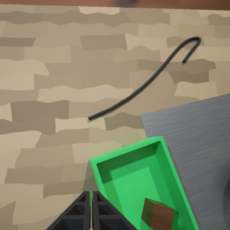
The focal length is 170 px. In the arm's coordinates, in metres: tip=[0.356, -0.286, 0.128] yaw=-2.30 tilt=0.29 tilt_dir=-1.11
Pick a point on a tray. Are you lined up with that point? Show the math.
Tray: at (142, 182)
Spot straight below the gripper: (81, 172)
Gap right in the image ≈ 0.102 m
Gap up in the image ≈ -0.018 m
Image right, in the arm's axes = (cos(yaw), sin(yaw)) = (cos(-2.30), sin(-2.30)) = (-0.666, -0.746)
Image up, in the arm's axes = (-sin(yaw), cos(yaw)) = (0.746, -0.666)
Move = gap right * image right + gap up * image up = 0.102 * (-0.666, -0.746) + (-0.018) * (0.746, -0.666) = (-0.081, -0.064) m
New position = tip + move = (0.356, -0.286) + (-0.081, -0.064) = (0.275, -0.350) m
Length of the move = sqrt((-0.081)^2 + (-0.064)^2) = 0.103 m
Lined up (within 0.02 m)? 0.103 >= 0.02, so no
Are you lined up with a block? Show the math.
Block: at (158, 214)
Spot straight below the gripper: (81, 172)
Gap right in the image ≈ 0.109 m
Gap up in the image ≈ -0.056 m
Image right, in the arm's axes = (cos(yaw), sin(yaw)) = (cos(-2.30), sin(-2.30)) = (-0.666, -0.746)
Image up, in the arm's axes = (-sin(yaw), cos(yaw)) = (0.746, -0.666)
Move = gap right * image right + gap up * image up = 0.109 * (-0.666, -0.746) + (-0.056) * (0.746, -0.666) = (-0.114, -0.044) m
New position = tip + move = (0.356, -0.286) + (-0.114, -0.044) = (0.242, -0.330) m
Length of the move = sqrt((-0.114)^2 + (-0.044)^2) = 0.122 m
Lined up (within 0.02 m)? 0.122 >= 0.02, so no
